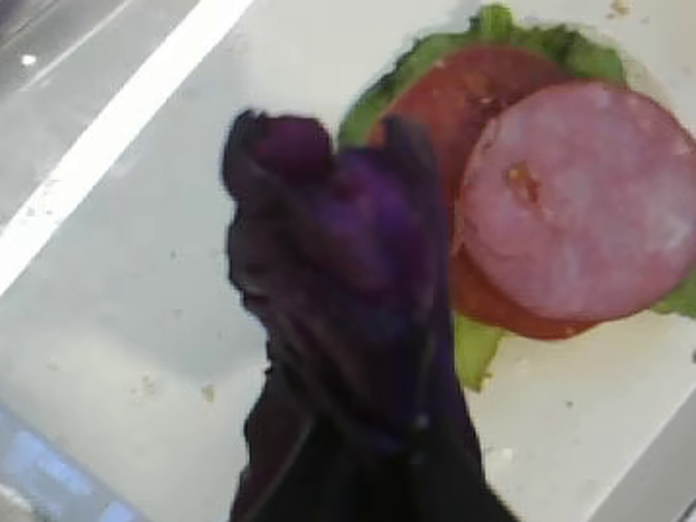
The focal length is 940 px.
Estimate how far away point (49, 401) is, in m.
0.262
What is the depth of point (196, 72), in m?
0.264
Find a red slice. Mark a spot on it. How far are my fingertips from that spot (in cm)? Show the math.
Where the fingertips would meet: pixel (381, 483), depth ≈ 12.1 cm
Red slice: pixel (584, 203), depth ≈ 23.9 cm
Forward = object depth - fingertip depth = 23.9 - 12.1 = 11.8 cm
Right of the fingertips ≈ 5.2 cm
Down from the fingertips ≈ -4.3 cm
Straight-line distance = √(forward² + right² + down²) = √(11.8² + 5.2² + (-4.3)²) = 13.6 cm
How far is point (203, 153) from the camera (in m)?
0.266
